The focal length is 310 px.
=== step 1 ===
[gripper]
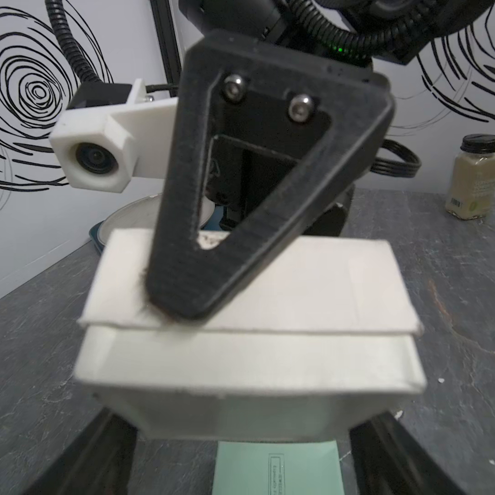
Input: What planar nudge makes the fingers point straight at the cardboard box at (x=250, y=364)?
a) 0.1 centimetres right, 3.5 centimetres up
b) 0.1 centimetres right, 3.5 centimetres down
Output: a)
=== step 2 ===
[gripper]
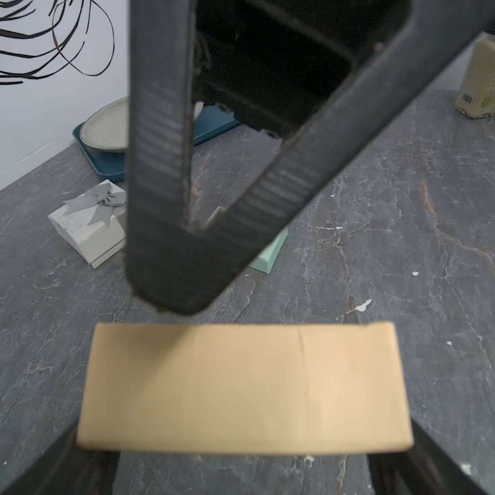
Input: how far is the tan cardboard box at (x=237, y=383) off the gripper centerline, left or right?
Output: 0.2 centimetres left
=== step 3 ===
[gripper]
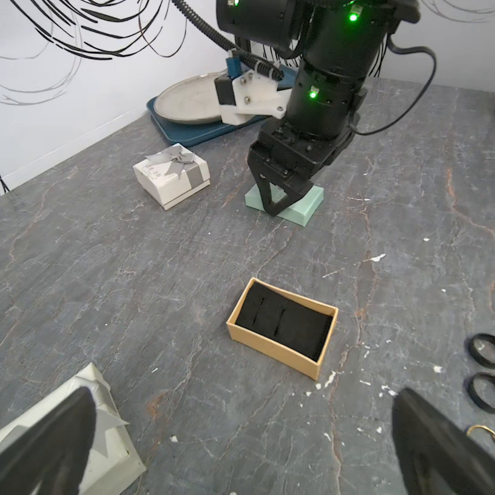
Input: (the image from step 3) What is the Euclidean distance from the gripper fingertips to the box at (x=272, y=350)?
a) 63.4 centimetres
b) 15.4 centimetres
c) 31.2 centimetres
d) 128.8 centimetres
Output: b)
